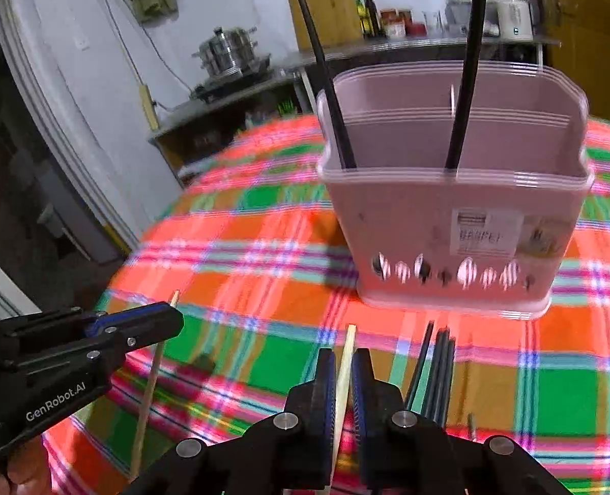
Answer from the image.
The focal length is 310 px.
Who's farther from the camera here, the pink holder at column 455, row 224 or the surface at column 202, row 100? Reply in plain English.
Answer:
The surface at column 202, row 100 is the farther one.
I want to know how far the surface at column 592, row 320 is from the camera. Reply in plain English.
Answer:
I'd estimate 142 millimeters.
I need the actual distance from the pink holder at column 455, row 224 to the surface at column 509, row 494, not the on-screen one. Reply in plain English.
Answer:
Roughly 132 millimeters in a straight line.
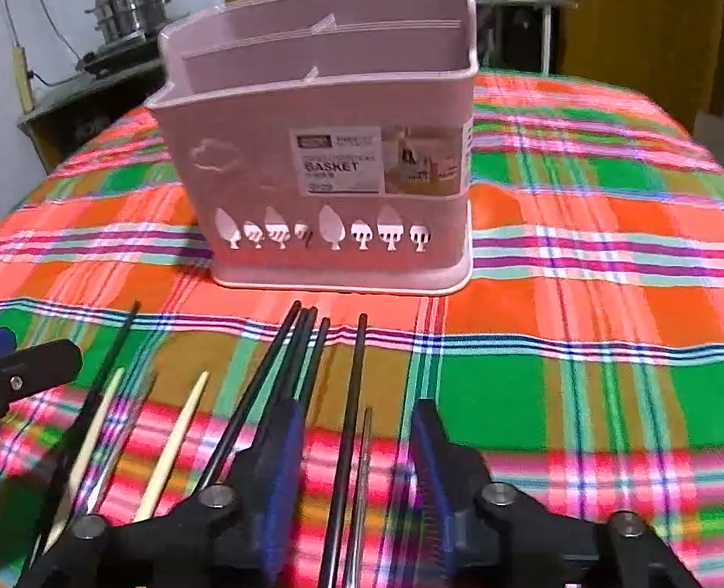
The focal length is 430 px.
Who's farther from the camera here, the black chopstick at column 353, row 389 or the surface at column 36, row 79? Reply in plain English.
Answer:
The surface at column 36, row 79 is the farther one.
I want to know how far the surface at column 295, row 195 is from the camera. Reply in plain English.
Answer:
I'd estimate 193 millimeters.
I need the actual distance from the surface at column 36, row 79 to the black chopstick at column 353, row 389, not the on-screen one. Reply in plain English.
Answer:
Roughly 1646 millimeters in a straight line.
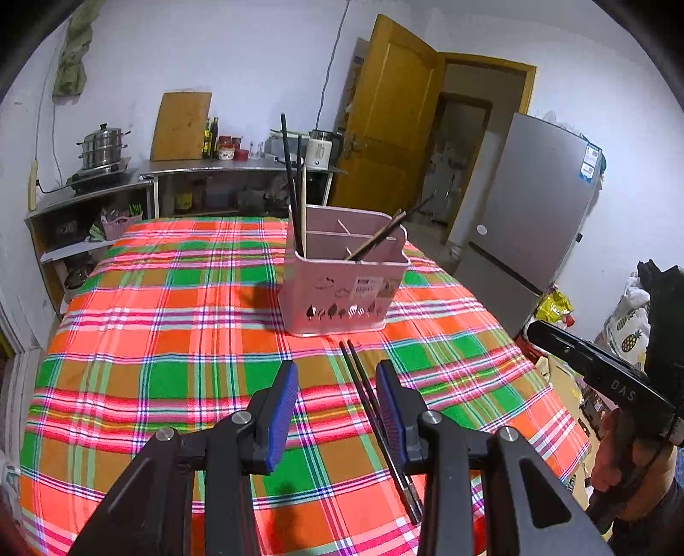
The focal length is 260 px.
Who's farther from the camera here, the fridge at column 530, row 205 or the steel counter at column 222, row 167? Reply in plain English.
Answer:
The steel counter is the farther one.
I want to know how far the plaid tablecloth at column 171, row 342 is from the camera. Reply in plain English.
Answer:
I'd estimate 262 millimeters.
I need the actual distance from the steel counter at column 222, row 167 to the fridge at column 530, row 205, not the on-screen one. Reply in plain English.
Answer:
Roughly 1484 millimeters in a straight line.
